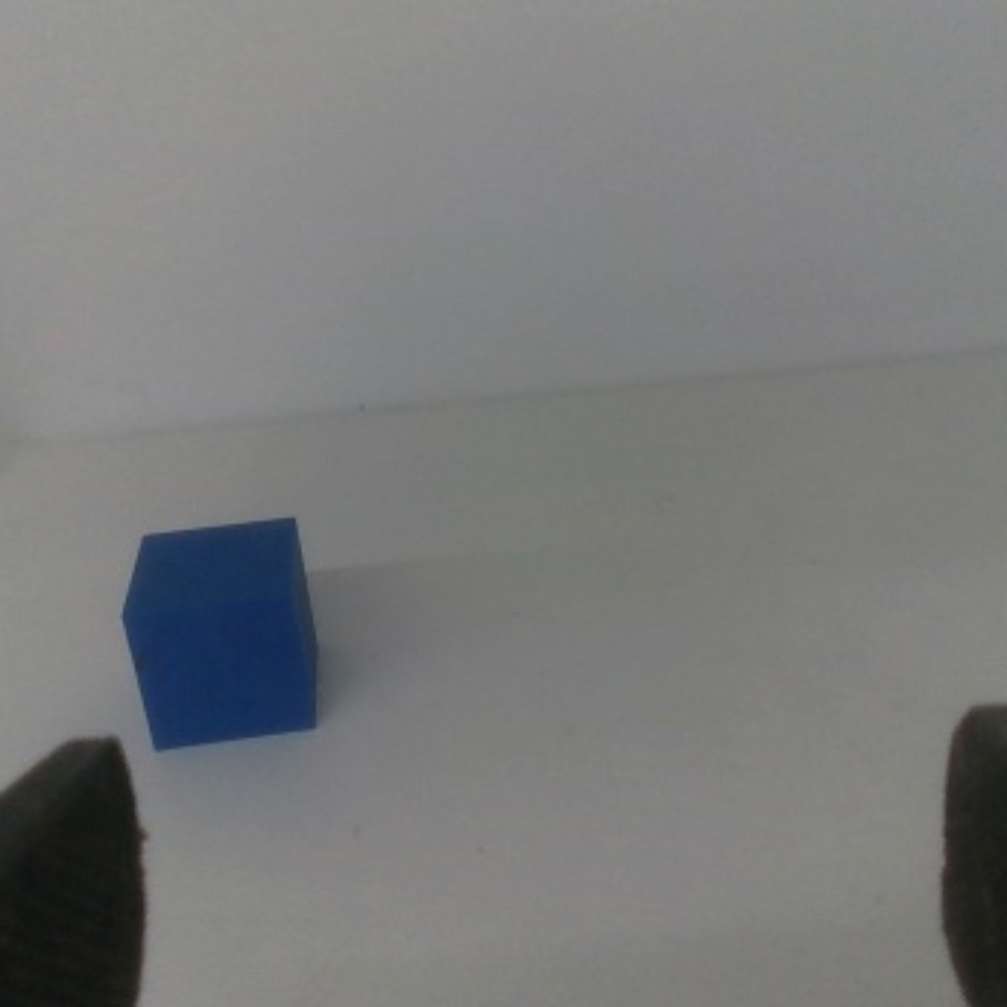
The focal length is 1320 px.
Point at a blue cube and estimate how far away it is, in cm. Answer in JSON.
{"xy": [215, 610], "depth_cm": 39.5}
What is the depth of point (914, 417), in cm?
59.1
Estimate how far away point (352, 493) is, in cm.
57.1
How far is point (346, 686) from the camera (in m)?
0.442
